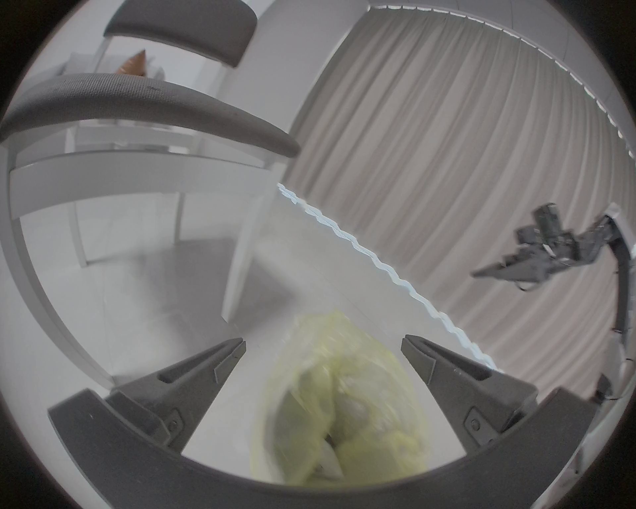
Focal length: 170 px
[request] Estimate how far from the lens pixel x=411, y=294 is. Give it in centimetres. Number only.
[reply] 118
[request] Estimate how far from the lens pixel x=247, y=238 is. Give it in centimetres. Number only.
[reply] 29
[request] Estimate how far from the lens pixel x=349, y=125 is. Give it in centimetres. Number only.
[reply] 129
[request] Estimate how far from the lens pixel x=463, y=271 is. Give it in centimetres. Number only.
[reply] 97
